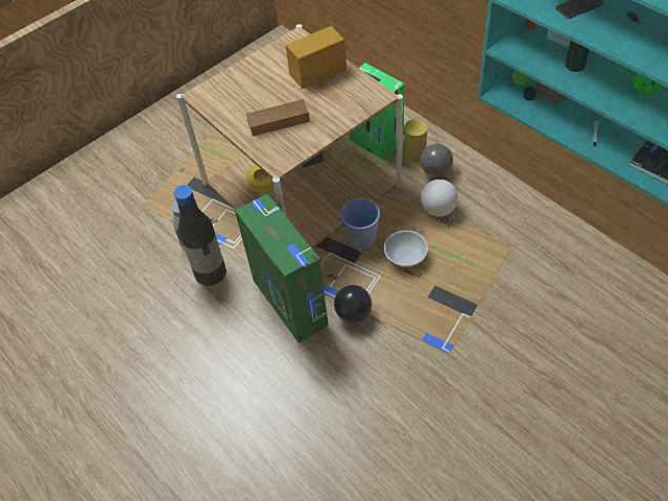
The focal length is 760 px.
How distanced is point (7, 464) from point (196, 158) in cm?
64.0

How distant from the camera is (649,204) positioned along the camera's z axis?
7.973ft

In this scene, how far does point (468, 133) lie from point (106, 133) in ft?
4.57

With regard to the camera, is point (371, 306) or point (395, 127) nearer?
point (371, 306)

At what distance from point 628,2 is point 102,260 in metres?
1.81

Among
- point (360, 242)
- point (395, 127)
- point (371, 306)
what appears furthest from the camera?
point (395, 127)

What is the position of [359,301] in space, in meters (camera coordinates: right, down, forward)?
(0.044, 0.086, 1.300)

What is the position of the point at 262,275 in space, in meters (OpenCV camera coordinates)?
(-0.122, 0.042, 1.311)

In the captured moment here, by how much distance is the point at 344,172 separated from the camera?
61.04 inches

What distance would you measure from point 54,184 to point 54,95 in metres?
0.18

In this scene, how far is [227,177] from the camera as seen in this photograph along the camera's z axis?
156.2cm

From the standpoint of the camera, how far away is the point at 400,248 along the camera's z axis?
1432 millimetres

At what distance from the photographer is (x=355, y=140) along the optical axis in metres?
1.60

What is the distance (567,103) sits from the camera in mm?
2705

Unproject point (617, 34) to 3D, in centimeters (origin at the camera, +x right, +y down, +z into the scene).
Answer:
(85.2, -64.8, 227.3)

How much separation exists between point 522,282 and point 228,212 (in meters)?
0.58

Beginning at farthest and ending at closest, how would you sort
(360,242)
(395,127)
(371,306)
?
(395,127) > (360,242) > (371,306)

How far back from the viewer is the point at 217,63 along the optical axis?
5.993 ft

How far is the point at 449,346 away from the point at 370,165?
1.441ft

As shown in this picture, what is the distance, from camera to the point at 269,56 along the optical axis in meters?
1.43

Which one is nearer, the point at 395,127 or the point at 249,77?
the point at 249,77

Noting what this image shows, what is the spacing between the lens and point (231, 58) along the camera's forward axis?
1797mm
